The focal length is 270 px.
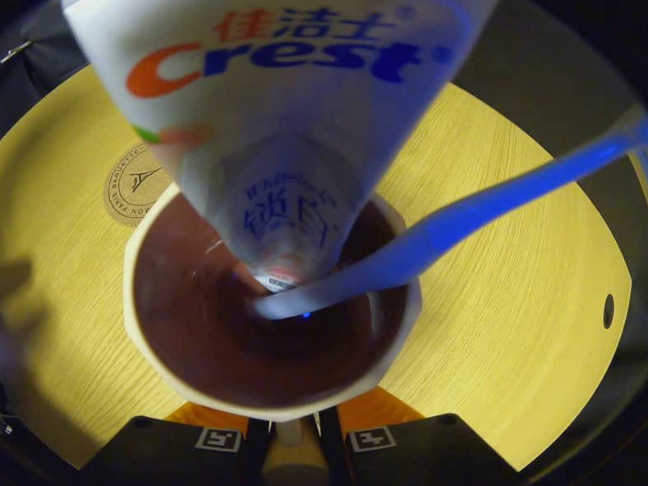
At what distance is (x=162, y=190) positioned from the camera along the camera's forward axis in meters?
0.168

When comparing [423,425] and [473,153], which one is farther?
[473,153]

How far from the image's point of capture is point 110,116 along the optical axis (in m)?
0.191

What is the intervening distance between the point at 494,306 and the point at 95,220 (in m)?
0.324

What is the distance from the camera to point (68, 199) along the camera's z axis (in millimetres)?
156

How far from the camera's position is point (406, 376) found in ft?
0.470

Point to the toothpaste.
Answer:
(278, 100)

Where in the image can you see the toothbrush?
(462, 215)

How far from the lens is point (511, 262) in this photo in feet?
0.579

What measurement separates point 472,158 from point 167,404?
33.3 centimetres

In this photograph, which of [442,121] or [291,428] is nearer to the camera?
[291,428]

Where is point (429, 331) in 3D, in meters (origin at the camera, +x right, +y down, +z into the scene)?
(0.070, 0.064, 0.154)

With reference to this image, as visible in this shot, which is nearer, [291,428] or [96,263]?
[291,428]

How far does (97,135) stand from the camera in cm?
18.2

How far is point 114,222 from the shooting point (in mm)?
156

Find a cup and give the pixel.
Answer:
(265,330)

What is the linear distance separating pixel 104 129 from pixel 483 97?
0.450m

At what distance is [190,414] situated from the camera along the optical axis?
71 millimetres

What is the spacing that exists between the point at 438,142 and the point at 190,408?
0.272 metres

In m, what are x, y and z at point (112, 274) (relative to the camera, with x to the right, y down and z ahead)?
(-0.151, 0.026, 0.144)
